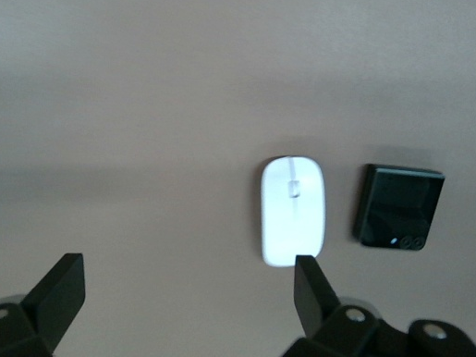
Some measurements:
check: width of the phone at (398, 207) < 10cm? (yes/no)
Answer: yes
In the actual world, the mouse at (293, 210) is how far from the phone at (398, 207)?
Answer: 11.3cm
